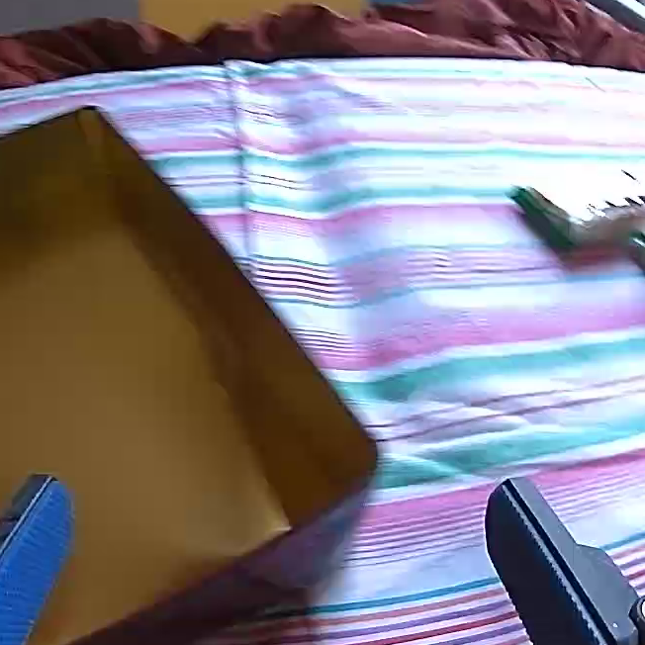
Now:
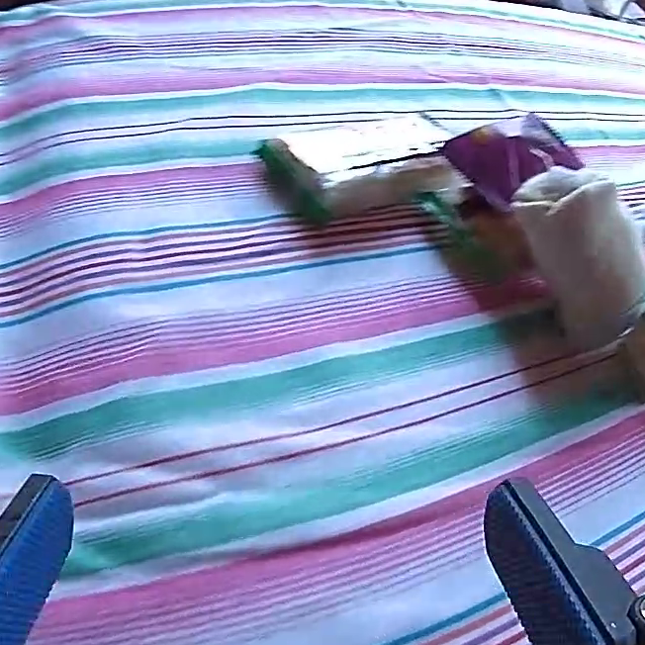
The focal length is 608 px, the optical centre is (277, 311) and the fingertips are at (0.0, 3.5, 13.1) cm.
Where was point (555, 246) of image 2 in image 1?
out of view
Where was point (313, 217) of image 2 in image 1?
[561, 245]
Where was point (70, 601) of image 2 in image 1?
[425, 498]
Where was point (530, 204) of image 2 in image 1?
out of view
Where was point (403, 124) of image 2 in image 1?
[610, 178]
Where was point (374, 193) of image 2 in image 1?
[604, 230]
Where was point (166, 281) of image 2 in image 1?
[469, 282]
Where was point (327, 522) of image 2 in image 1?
[599, 448]
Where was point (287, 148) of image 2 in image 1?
[539, 194]
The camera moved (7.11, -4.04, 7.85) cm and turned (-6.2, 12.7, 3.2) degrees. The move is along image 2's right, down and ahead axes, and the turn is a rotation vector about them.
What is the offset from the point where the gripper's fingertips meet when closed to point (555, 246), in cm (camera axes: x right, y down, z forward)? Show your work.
In image 1: out of view, so can't triangulate
Depth by eye ≈ 22.8 cm
Right of the camera ≈ 11.3 cm
Down from the camera ≈ -2.6 cm
From the fingertips = (right, down, depth) − fingertips = (11.3, -2.6, 22.8) − (0.0, 3.5, 13.1) = (11.3, -6.1, 9.7) cm
Is that point where the fingertips would close? no
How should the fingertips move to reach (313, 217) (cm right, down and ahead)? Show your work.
In image 1: (561, 245)
Lens distortion: too large to triangulate
Depth by eye ≈ 27.3 cm
Right of the camera = (x − centre x) × depth ÷ focal length = (313 − 277) × 27.3 ÷ 608 = 1.6 cm
Down from the camera = (y − centre y) × depth ÷ focal length = (217 − 311) × 27.3 ÷ 608 = -4.2 cm
From the fingertips = (right, down, depth) − fingertips = (1.6, -4.2, 27.3) − (0.0, 3.5, 13.1) = (1.6, -7.7, 14.2) cm
Is that point where the fingertips would close? no
